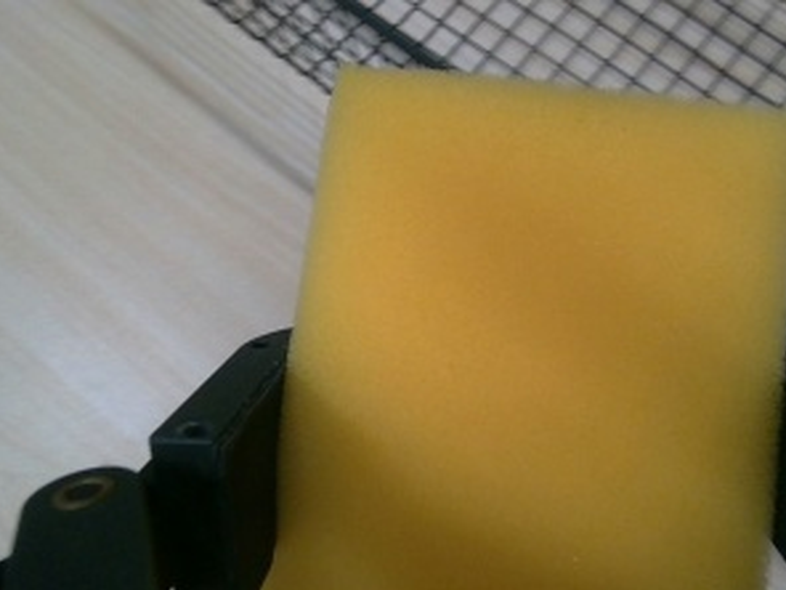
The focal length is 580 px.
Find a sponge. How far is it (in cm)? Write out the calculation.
Pixel: (545, 360)
Opposite edges: (291, 349), (778, 396)
Span in the image = √((778 − 291)² + (396 − 349)²) = 489 px
Real span ≈ 6.8 cm
Depth = focal length × real span ÷ span in the image = 580 × 6.8 ÷ 489 = 8.1 cm
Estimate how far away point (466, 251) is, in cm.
8.0
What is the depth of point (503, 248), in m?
0.080
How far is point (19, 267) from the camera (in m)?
0.218
